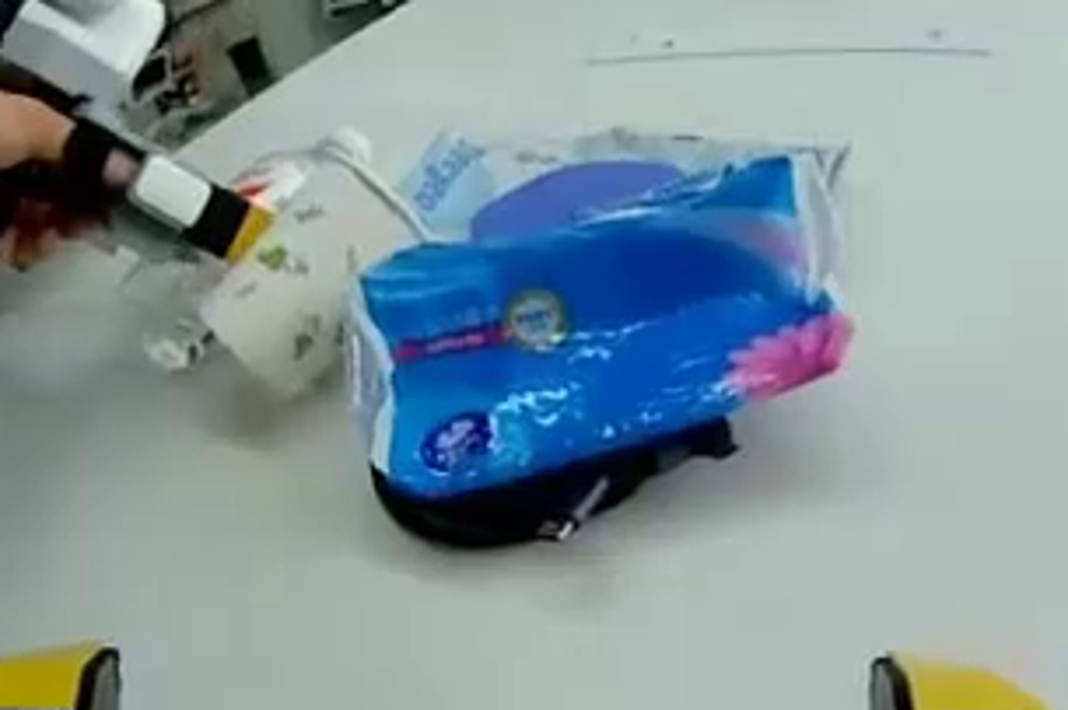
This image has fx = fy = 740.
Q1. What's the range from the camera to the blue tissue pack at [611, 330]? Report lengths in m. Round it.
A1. Approximately 0.21 meters.

